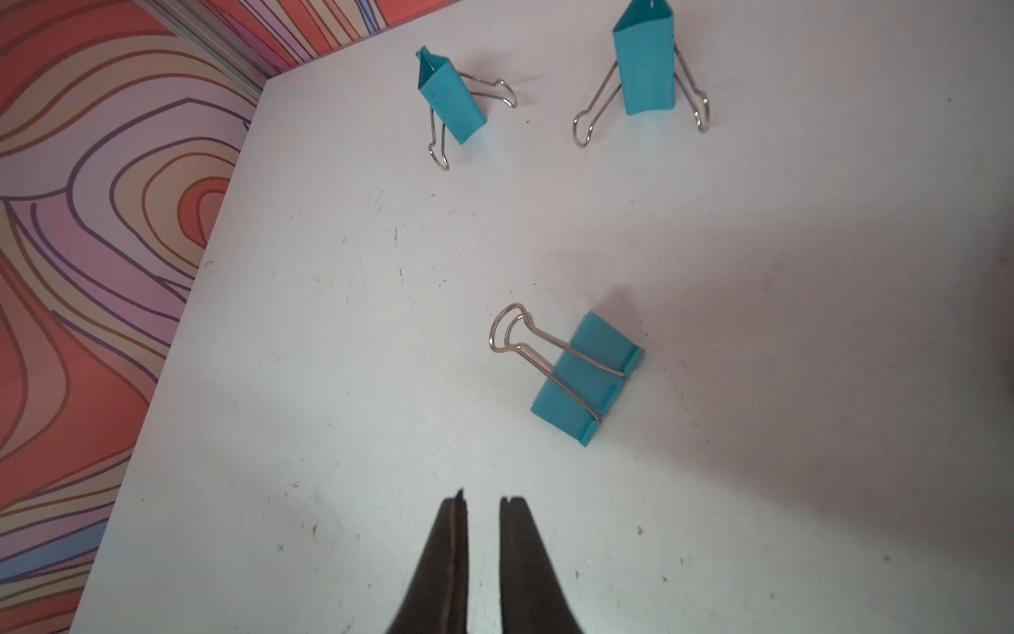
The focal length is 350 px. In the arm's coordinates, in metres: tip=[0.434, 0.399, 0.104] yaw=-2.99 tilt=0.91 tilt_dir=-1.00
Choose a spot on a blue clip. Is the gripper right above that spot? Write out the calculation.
Blue clip: at (586, 379)
Where the gripper would land: (577, 491)
Gap right in the picture ≈ 0.011 m
Gap up in the picture ≈ 0.047 m
Picture right, in the arm's axes = (cos(yaw), sin(yaw)) = (cos(-2.99), sin(-2.99)) = (-0.989, -0.151)
Picture up, in the arm's axes = (-sin(yaw), cos(yaw)) = (0.151, -0.989)
Move = gap right × picture right + gap up × picture up = 0.011 × (-0.989, -0.151) + 0.047 × (0.151, -0.989) = (-0.004, -0.048) m
Goal = tip + move = (0.434, 0.399) + (-0.004, -0.048) = (0.430, 0.351) m
Distance to move = √((-0.004)² + (-0.048)²) = 0.048 m
Lined up (within 0.02 m)? 0.048 ≥ 0.02, so no
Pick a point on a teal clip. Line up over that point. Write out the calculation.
Teal clip: at (445, 91)
Where the gripper would land: (577, 491)
Gap right in the picture ≈ -0.060 m
Gap up in the picture ≈ 0.228 m
Picture right, in the arm's axes = (cos(yaw), sin(yaw)) = (cos(-2.99), sin(-2.99)) = (-0.989, -0.151)
Picture up, in the arm's axes = (-sin(yaw), cos(yaw)) = (0.151, -0.989)
Move = gap right × picture right + gap up × picture up = -0.060 × (-0.989, -0.151) + 0.228 × (0.151, -0.989) = (0.094, -0.216) m
Goal = tip + move = (0.434, 0.399) + (0.094, -0.216) = (0.528, 0.183) m
Distance to move = √(0.094² + (-0.216)²) = 0.236 m
Already lined up (within 0.02 m)? 0.236 ≥ 0.02, so no
